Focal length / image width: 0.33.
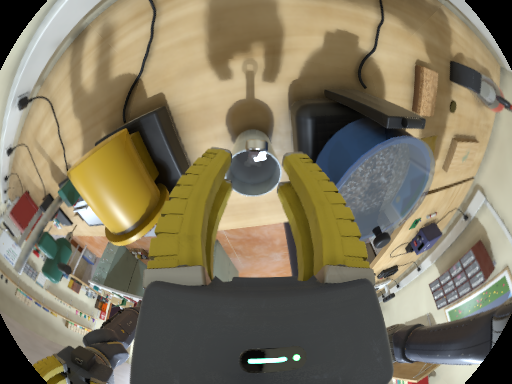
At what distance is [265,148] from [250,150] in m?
0.018

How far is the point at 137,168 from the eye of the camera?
8.02 inches

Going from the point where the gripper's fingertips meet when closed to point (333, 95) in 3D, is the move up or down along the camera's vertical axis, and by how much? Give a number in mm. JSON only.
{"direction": "up", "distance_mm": 120}

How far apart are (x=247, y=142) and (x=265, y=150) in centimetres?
1.8

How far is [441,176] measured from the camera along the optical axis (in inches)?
13.89

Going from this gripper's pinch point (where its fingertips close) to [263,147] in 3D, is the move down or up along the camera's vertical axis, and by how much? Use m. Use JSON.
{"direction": "up", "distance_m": 0.026}

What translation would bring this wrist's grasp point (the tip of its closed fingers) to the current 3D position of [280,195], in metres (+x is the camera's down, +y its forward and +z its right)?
(0.018, 0.005, 0.022)

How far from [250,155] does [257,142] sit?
74 millimetres

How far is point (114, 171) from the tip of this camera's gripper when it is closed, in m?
0.182

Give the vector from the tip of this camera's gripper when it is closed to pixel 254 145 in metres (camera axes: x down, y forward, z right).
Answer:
(-0.027, 0.003, -0.001)

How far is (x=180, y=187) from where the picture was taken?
0.091m

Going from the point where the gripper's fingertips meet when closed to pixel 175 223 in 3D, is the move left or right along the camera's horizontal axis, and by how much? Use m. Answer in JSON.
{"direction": "left", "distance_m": 0.037}

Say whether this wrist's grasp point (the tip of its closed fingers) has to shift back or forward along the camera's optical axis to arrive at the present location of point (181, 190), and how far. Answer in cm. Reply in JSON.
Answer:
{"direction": "back", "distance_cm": 5.7}

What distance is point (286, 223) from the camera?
2.641 feet

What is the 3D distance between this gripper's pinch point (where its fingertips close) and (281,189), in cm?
2.6

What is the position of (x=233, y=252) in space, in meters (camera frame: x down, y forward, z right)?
(0.805, 2.162, -0.299)

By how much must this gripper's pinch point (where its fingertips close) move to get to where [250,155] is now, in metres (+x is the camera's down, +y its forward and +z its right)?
(-0.033, 0.076, -0.007)

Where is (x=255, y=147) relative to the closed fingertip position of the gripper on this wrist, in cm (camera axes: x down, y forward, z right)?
(-2.5, 0.3, -0.1)

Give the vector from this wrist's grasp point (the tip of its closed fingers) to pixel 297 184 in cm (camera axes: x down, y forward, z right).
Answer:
(0.9, -3.1, 2.8)

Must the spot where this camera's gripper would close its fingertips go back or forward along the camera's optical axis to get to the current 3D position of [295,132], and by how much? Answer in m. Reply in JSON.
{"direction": "forward", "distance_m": 0.092}
